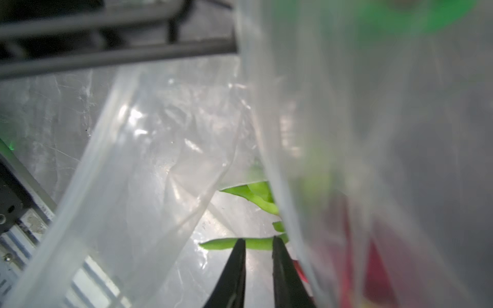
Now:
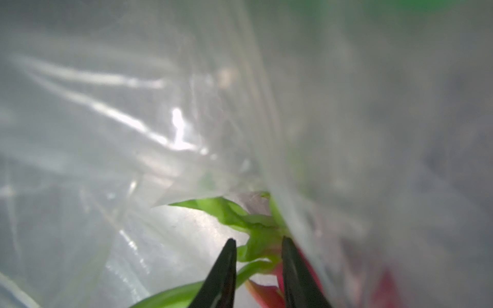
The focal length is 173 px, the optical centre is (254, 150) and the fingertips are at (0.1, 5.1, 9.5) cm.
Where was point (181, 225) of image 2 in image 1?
[228, 207]
